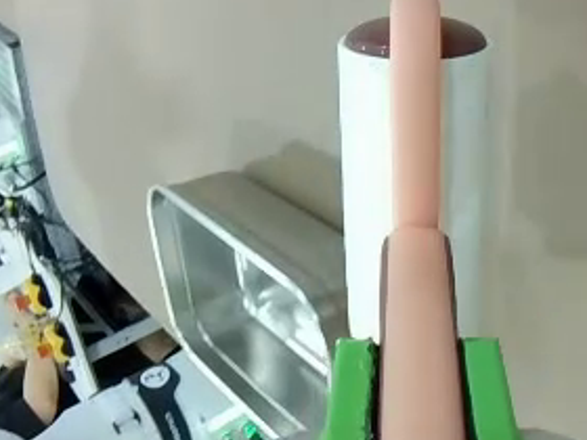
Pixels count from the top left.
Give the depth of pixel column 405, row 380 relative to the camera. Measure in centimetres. 13.1 cm
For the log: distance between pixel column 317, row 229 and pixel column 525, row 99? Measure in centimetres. 15.6 cm
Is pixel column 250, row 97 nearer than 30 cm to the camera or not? No
